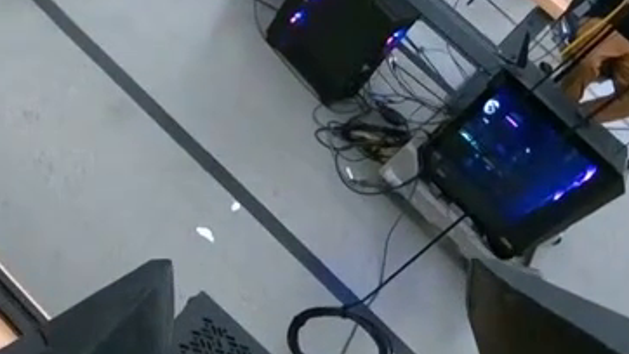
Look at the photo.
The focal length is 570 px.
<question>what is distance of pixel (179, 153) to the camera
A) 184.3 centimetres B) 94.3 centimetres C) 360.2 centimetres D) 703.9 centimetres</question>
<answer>A)</answer>
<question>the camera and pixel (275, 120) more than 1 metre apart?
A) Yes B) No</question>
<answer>A)</answer>
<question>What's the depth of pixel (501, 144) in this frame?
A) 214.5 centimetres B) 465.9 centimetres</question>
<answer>A)</answer>
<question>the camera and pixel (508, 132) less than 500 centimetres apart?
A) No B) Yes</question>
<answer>B)</answer>
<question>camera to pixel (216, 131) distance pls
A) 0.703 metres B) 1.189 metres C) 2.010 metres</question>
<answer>C)</answer>
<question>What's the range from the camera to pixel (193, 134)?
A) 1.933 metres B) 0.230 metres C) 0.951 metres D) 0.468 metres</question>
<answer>A)</answer>
